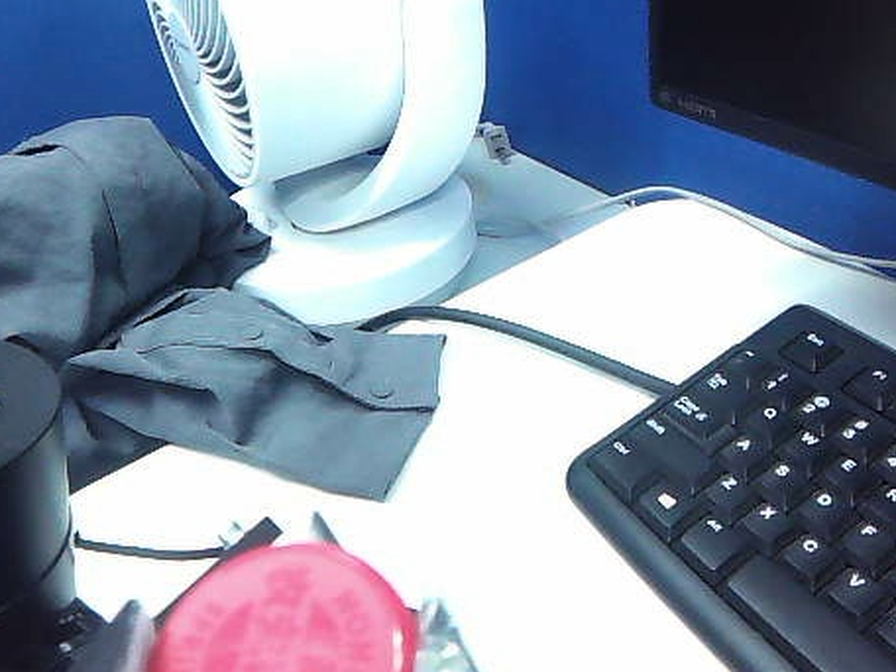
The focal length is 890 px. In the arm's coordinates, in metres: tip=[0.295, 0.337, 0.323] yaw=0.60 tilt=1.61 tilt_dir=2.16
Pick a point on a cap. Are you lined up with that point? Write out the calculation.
Cap: pixel (280, 647)
Going straight down, the gripper lands at: (281, 612)
Offset right in the image ~ 0.001 m
Offset up in the image ~ -0.004 m
Image right, in the arm's axes = (cos(yaw), sin(yaw)) = (cos(0.60), sin(0.60)) = (0.825, 0.565)
Image up, in the arm's axes = (-sin(yaw), cos(yaw)) = (-0.565, 0.825)
Move = offset right * image right + offset up * image up = 0.001 * (0.825, 0.565) + (-0.004) * (-0.565, 0.825) = (0.003, -0.003) m
Target = tip + move = (0.295, 0.337) + (0.003, -0.003) = (0.298, 0.334) m
Length of the move = sqrt(0.003**2 + (-0.003)**2) = 0.004 m
Lined up (within 0.02 m)? 0.004 < 0.02, so yes
